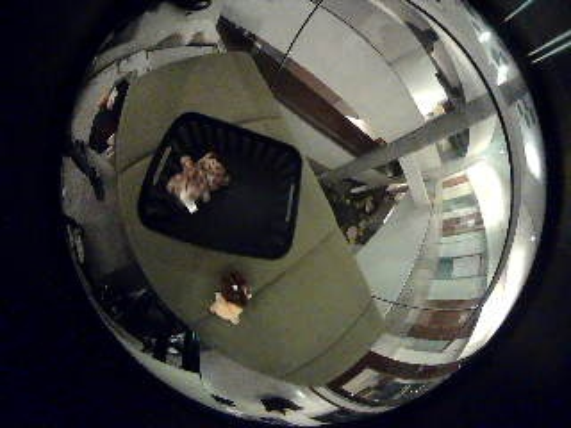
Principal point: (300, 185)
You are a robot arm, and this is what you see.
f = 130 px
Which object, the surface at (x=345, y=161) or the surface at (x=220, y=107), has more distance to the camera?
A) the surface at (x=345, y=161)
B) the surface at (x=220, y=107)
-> A
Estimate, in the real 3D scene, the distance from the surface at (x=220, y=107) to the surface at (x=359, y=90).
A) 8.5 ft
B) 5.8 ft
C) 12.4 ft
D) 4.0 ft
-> C
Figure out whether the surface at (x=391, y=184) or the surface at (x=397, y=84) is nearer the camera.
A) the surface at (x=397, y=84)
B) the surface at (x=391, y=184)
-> A
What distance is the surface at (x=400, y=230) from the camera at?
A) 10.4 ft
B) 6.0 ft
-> A
